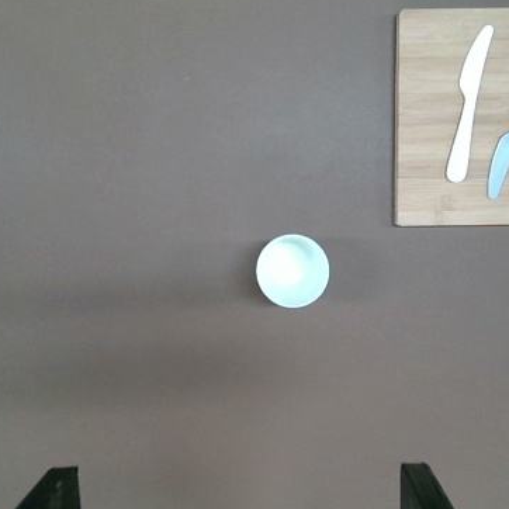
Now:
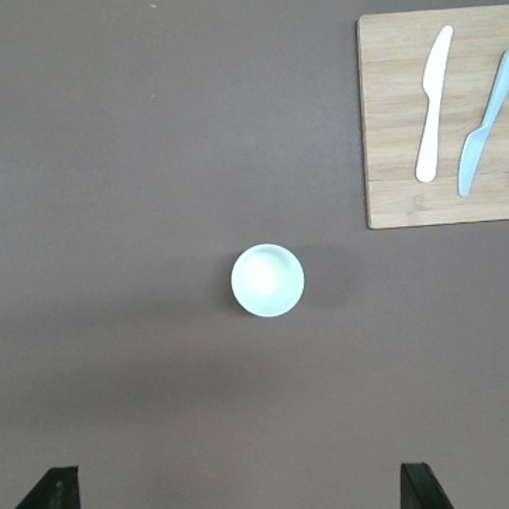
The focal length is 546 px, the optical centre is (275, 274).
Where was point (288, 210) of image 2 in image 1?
[315, 201]
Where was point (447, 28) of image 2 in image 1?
[488, 28]
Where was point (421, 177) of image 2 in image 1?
[451, 177]
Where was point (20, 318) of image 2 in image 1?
[39, 294]
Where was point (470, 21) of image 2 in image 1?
out of view
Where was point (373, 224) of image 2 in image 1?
[399, 221]
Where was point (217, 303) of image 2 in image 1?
[239, 291]
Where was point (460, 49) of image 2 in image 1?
[500, 50]
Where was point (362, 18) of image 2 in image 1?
[402, 12]
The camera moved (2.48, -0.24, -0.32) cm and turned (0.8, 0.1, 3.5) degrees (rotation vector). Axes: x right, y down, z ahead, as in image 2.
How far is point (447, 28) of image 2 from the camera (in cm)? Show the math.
Same point in image 1: (488, 28)
Lens distortion: small
Without the rotation = (488, 28) rotated by (-0.8, -0.1, -3.5) degrees = (470, 25)
Shift in x = 470 - 447 = 23 px
Pixels from centre = 470 - 275 = 195 px
Depth = (focal length * move right - pixels from centre * move ahead) / shift = (546 * 2.48 - 195 * (-0.32)) / 23 = (1354.08 - (-62.4)) / 23 = 1416.48 / 23 = 61.6 cm
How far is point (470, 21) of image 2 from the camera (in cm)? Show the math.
Same point in image 1: out of view, so can't triangulate
Depth by eye ~ 61.0 cm
